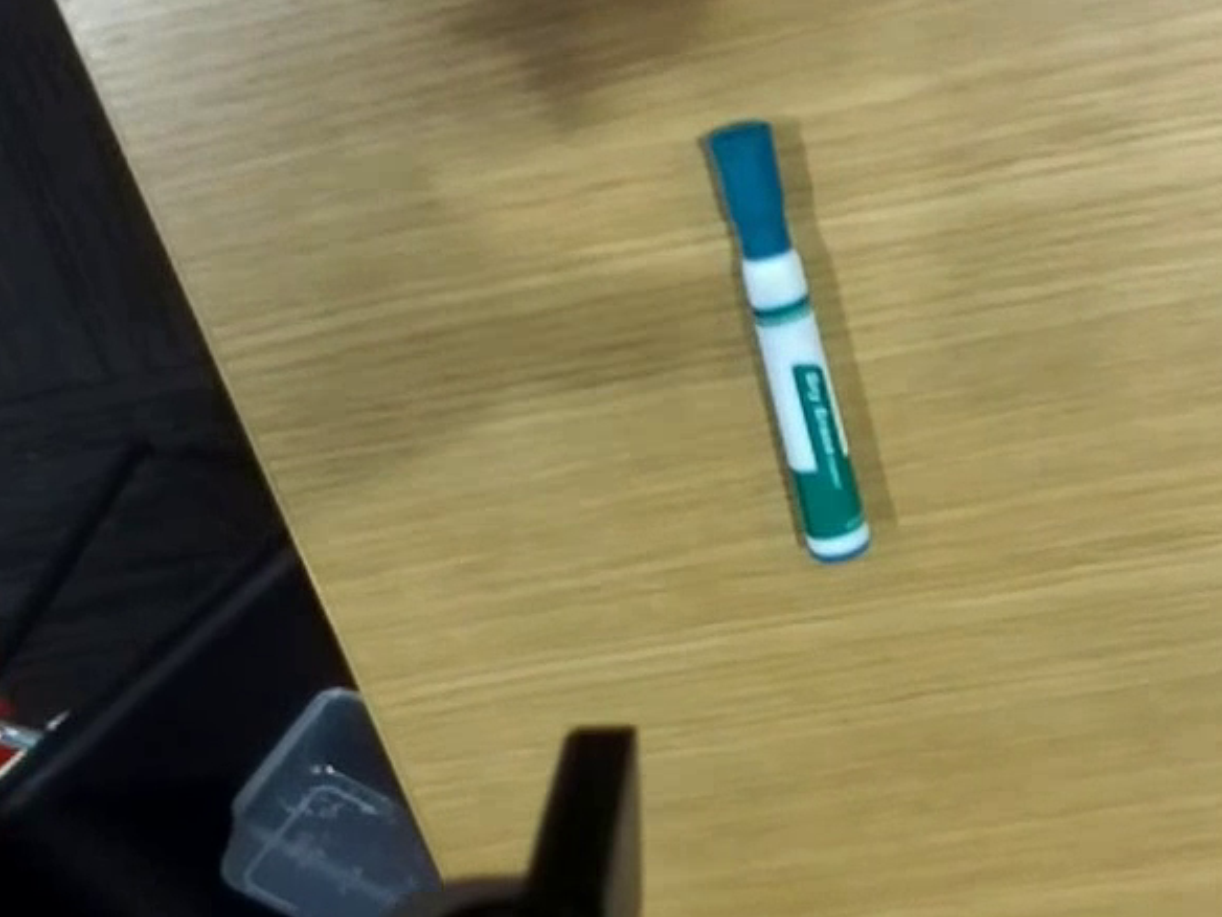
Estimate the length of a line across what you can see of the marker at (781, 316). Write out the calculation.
Real span ≈ 13.8 cm
Edges: (736, 125), (840, 563)
Span in the image = √((840 - 736)² + (563 - 125)²) = 450 px
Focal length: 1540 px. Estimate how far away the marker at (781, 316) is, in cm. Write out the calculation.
Depth = focal length × real span / span in the image = 1540 × 13.8 / 450 = 47.2 cm
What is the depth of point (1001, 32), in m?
0.41
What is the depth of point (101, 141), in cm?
119.2
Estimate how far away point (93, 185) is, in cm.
121.3
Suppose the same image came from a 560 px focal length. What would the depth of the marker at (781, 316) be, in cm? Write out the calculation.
Depth = focal length × real span / span in the image = 560 × 13.8 / 450 = 17.2 cm
